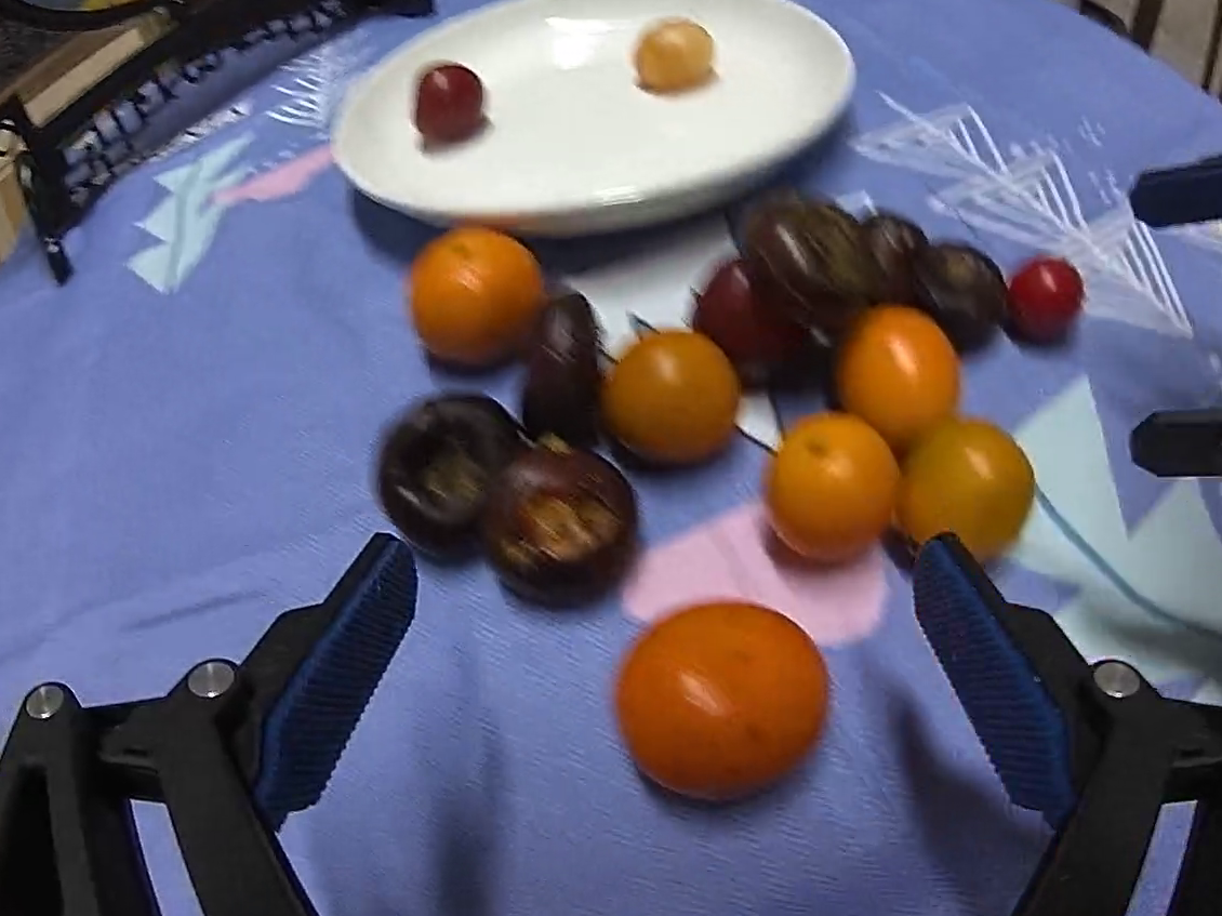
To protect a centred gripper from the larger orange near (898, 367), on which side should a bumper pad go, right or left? Right.
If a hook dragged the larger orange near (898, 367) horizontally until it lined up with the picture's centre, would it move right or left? Left.
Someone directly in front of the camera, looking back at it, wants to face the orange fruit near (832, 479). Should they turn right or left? Left.
